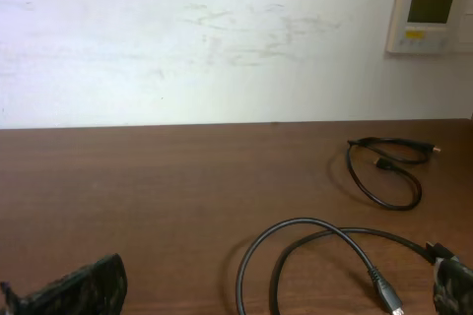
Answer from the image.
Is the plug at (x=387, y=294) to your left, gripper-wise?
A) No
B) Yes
A
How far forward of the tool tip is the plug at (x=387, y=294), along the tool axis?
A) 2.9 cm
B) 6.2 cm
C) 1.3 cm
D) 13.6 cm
D
